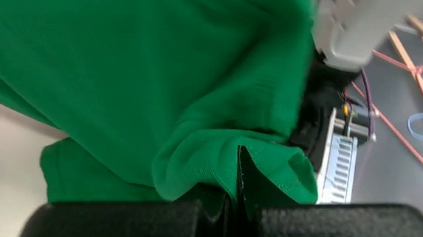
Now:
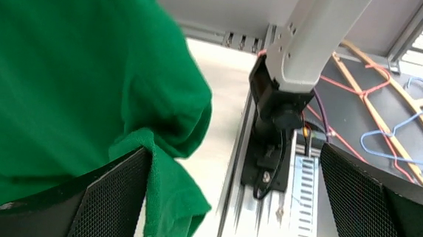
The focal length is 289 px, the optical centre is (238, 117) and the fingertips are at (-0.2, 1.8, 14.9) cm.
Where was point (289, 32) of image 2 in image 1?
[349, 1]
